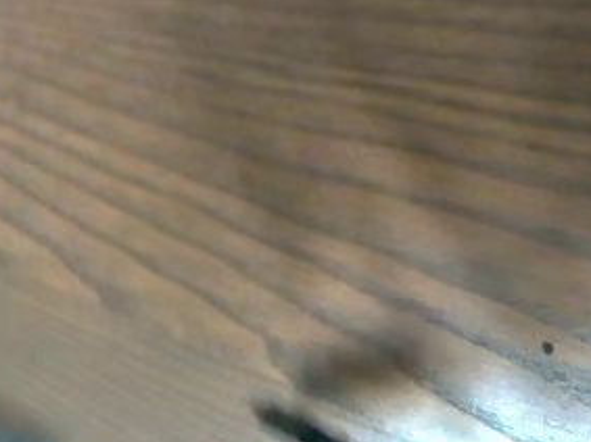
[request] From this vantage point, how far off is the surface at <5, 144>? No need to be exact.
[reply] From where the picture was taken, the surface at <5, 144> is about 0.29 meters away.
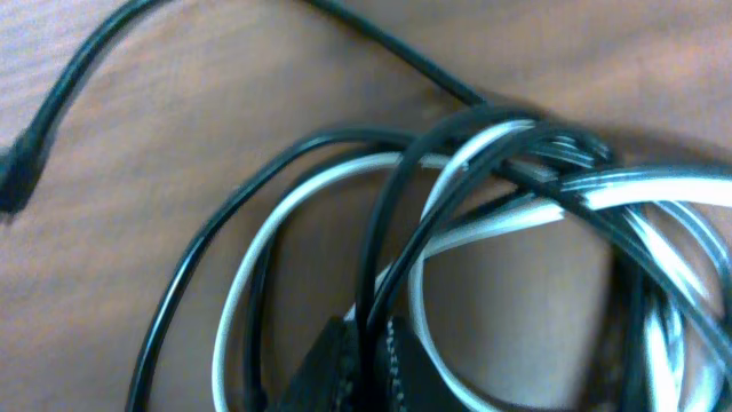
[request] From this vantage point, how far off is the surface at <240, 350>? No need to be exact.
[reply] From where the picture was taken, the surface at <240, 350> is about 0.10 meters away.
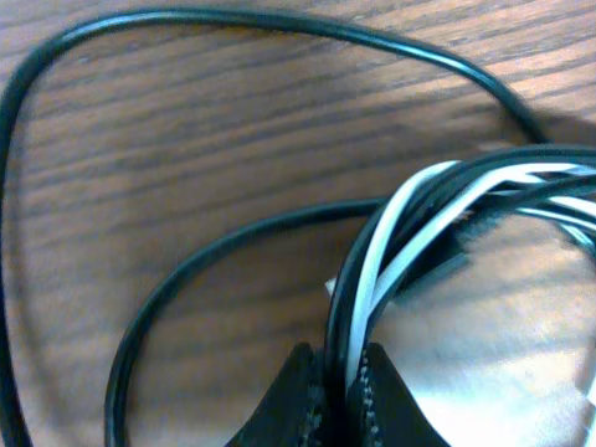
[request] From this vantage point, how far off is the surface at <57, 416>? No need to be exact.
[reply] From where the picture was taken, the surface at <57, 416> is about 0.11 meters away.
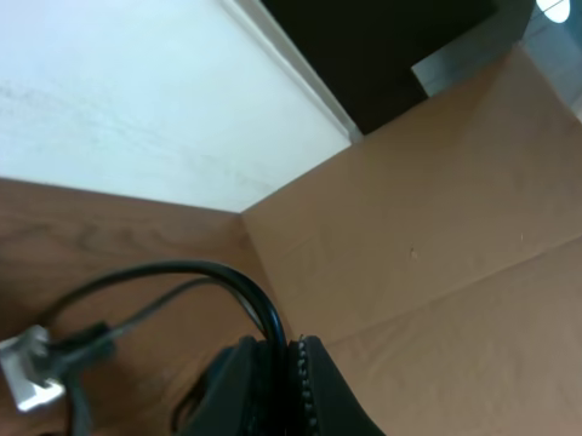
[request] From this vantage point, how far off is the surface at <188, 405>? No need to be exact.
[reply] From where the picture was taken, the surface at <188, 405> is about 0.59 meters away.
